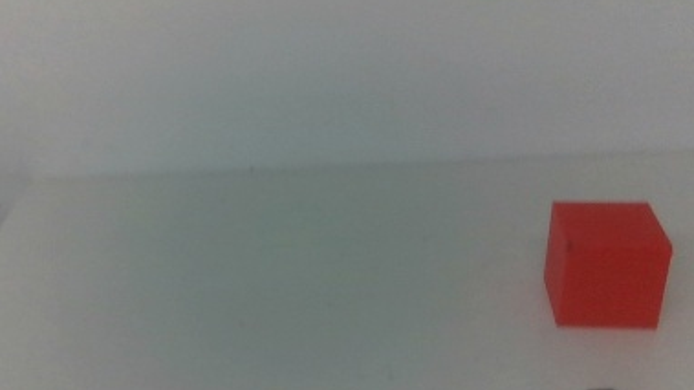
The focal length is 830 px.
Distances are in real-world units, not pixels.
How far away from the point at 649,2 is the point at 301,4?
0.244 meters

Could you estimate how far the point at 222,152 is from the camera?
0.644 m

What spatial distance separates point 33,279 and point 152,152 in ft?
0.538

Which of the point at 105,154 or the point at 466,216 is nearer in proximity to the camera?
the point at 466,216

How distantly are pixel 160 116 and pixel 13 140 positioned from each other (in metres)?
0.116

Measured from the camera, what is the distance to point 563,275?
452mm

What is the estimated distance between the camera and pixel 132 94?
619 mm

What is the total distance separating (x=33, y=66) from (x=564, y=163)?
0.405 meters

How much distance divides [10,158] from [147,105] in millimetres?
119

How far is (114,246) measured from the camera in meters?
0.545

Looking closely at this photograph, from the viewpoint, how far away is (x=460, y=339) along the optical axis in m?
0.446

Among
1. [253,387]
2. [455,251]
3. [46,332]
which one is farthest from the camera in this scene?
[455,251]

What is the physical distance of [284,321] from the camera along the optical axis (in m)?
0.462

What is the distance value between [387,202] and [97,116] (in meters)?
0.229

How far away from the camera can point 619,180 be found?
627mm

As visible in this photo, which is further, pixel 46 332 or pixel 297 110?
pixel 297 110

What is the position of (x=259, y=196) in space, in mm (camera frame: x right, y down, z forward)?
(-65, 1, 610)

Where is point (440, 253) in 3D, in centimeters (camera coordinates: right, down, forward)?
(5.9, 3.7, 53.1)

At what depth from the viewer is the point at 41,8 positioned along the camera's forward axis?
58.8 centimetres

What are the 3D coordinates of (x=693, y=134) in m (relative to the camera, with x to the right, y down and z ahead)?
(0.262, -0.045, 0.657)

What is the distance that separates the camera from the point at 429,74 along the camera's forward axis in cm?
62.5

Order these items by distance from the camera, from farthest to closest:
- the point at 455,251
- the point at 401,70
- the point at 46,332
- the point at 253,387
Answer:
the point at 401,70, the point at 455,251, the point at 46,332, the point at 253,387

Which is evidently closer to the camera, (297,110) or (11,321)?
(11,321)
